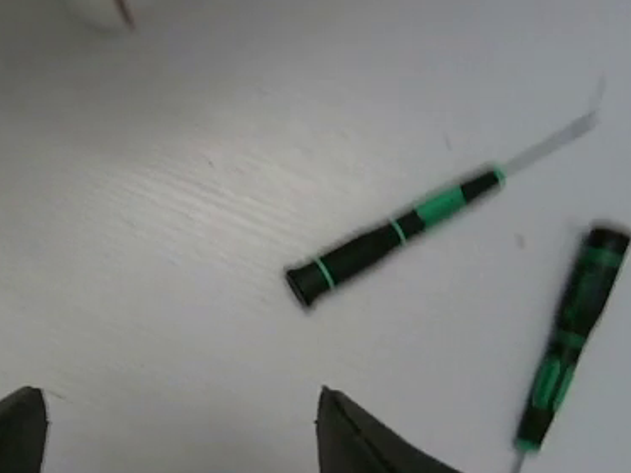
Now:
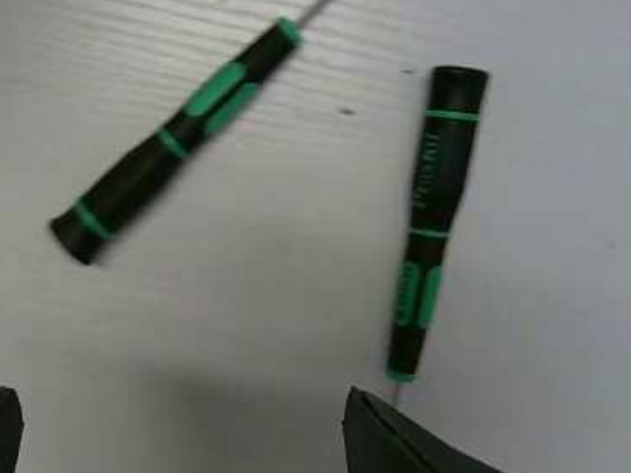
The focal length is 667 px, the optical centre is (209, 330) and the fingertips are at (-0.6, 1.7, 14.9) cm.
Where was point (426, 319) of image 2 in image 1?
[557, 406]
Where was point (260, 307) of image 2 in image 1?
[426, 373]
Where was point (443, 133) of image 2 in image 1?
[591, 270]
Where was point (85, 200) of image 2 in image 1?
[323, 258]
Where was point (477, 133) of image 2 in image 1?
[617, 276]
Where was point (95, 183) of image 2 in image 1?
[335, 247]
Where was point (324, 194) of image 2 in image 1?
[494, 296]
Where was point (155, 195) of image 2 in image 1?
[374, 267]
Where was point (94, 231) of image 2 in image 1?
[326, 279]
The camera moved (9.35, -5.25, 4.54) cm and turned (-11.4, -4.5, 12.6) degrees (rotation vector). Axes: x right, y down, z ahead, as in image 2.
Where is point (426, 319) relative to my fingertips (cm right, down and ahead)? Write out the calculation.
Match in image 1: (557, 406)
Lens distortion: small
Without the rotation = (557, 406) rotated by (11.4, 4.5, -12.6) degrees = (624, 186)
Disparity in x = 624 - 426 = 198 px
Pixels from centre = 624 - 209 = 415 px
Depth = (focal length * move right - pixels from centre * move ahead) / disparity = (667 * 9.35 - 415 * 4.54) / 198 = (6236.45 - 1884.1) / 198 = 4352.35 / 198 = 22.0 cm
Right of the camera = (x - centre x) * depth / focal length = (426 - 209) * 22.0 / 667 = 7.2 cm
Down from the camera = (y - centre y) * depth / focal length = (319 - 330) * 22.0 / 667 = -0.4 cm
From the fingertips = (right, down, depth) - fingertips = (7.2, -0.4, 22.0) - (-0.6, 1.7, 14.9) = (7.8, -2.1, 7.1) cm
Between the fingers? no
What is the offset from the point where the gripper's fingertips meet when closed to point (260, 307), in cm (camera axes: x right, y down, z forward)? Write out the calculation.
Match in image 1: (426, 373)
Lens distortion: small
Without the rotation = (426, 373) rotated by (11.4, 4.5, -12.6) degrees = (478, 183)
Disparity in x = 478 - 260 = 218 px
Pixels from centre = 478 - 209 = 269 px
Depth = (focal length * move right - pixels from centre * move ahead) / disparity = (667 * 9.35 - 269 * 4.54) / 218 = (6236.45 - 1221.26) / 218 = 5015.19 / 218 = 23.0 cm
Right of the camera = (x - centre x) * depth / focal length = (260 - 209) * 23.0 / 667 = 1.8 cm
Down from the camera = (y - centre y) * depth / focal length = (307 - 330) * 23.0 / 667 = -0.8 cm
From the fingertips = (right, down, depth) - fingertips = (1.8, -0.8, 23.0) - (-0.6, 1.7, 14.9) = (2.4, -2.5, 8.1) cm
Between the fingers? no
